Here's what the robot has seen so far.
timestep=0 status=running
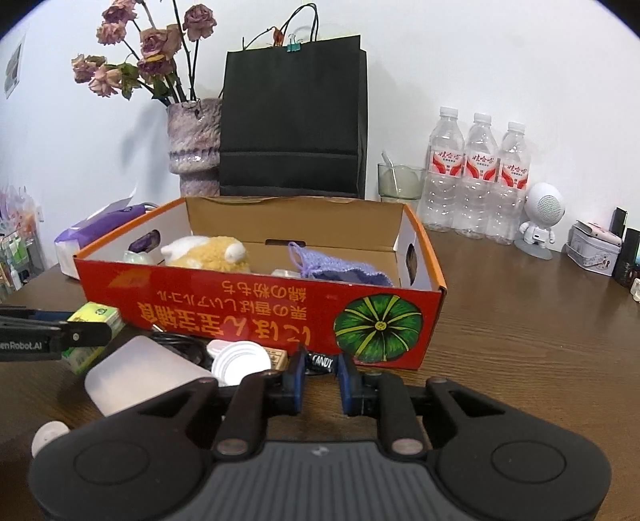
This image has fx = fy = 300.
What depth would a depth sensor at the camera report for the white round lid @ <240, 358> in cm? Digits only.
18.7

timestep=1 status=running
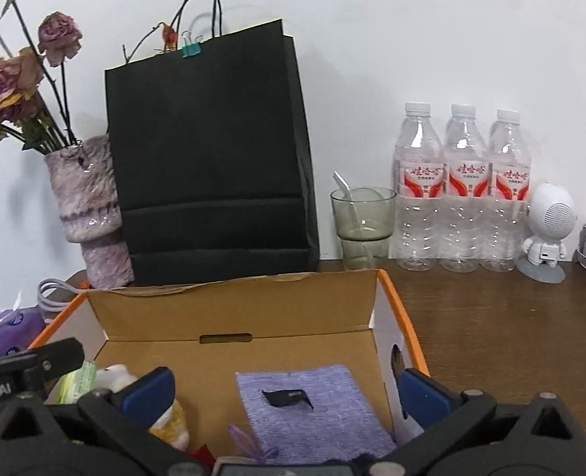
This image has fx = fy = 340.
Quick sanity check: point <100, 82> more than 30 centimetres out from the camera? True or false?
true

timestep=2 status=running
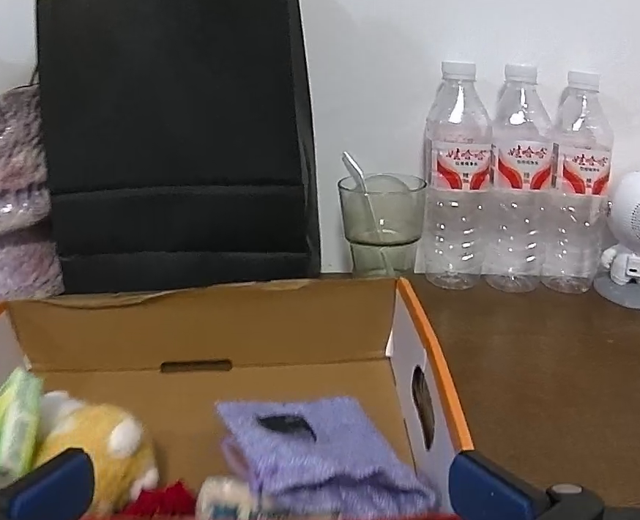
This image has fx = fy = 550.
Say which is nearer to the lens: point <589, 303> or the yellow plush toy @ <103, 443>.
yellow plush toy @ <103, 443>

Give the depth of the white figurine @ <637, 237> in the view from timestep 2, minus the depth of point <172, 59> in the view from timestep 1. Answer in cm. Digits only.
12.2

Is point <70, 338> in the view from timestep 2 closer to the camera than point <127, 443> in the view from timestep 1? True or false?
false

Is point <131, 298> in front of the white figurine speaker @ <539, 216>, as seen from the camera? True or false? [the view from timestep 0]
true

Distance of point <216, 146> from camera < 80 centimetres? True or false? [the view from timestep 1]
true

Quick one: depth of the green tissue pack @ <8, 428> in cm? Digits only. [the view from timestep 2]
23.7

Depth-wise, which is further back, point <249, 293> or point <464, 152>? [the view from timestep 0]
point <464, 152>

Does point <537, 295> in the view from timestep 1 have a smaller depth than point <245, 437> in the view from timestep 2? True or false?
false

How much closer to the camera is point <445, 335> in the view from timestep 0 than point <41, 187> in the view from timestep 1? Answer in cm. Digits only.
33.2

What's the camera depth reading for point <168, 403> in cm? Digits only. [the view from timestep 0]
7.3

